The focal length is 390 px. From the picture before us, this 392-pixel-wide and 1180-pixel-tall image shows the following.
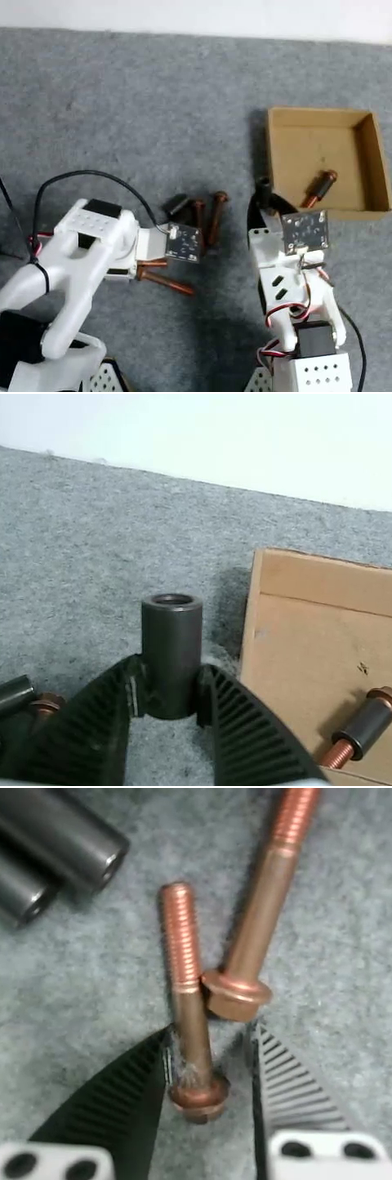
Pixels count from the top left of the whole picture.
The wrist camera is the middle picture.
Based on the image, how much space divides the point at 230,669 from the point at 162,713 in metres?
0.136

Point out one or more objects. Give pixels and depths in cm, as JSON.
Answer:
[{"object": "cardboard box", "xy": [340, 572], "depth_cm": 28.8}, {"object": "sleeve", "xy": [171, 639], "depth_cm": 11.8}]

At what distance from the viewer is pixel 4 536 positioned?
1.110 ft

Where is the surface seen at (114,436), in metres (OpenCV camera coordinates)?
(-0.090, -0.170, 0.440)

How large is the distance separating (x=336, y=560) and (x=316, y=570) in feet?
0.050

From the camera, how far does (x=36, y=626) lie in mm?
265

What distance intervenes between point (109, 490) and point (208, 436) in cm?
12.0

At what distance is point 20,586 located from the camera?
294mm

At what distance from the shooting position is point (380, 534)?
40.2 cm

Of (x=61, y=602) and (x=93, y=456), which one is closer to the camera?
(x=61, y=602)

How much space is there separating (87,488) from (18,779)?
1.245 feet

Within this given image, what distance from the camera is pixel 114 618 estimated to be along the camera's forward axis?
0.277 metres

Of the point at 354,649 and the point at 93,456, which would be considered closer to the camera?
the point at 354,649

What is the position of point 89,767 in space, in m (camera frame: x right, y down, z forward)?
(-0.022, 0.036, 0.080)

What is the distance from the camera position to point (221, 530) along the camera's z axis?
1.239 feet

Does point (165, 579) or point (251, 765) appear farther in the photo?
point (165, 579)

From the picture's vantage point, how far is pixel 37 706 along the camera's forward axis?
20.6 centimetres

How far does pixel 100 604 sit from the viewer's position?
0.287 meters
